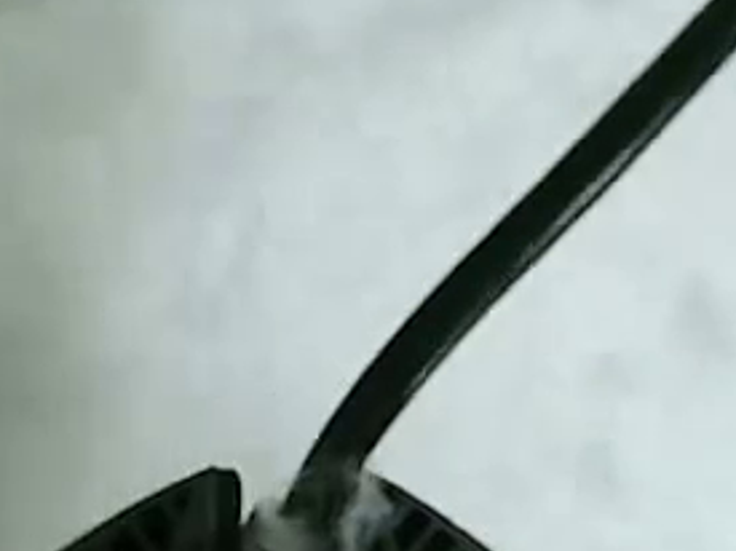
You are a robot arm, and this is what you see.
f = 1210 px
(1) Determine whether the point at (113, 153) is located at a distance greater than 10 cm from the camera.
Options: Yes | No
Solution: Yes
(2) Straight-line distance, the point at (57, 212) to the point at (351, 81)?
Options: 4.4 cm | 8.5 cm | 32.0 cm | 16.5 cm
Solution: 4.4 cm
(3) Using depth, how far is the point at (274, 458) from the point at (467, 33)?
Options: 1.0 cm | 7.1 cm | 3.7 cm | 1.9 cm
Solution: 7.1 cm
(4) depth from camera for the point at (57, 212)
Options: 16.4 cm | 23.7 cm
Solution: 16.4 cm
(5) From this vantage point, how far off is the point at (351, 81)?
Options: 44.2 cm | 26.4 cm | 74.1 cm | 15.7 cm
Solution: 15.7 cm
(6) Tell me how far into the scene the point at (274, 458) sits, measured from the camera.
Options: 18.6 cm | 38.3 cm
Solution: 18.6 cm
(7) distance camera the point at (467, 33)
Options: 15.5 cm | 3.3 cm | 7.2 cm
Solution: 15.5 cm
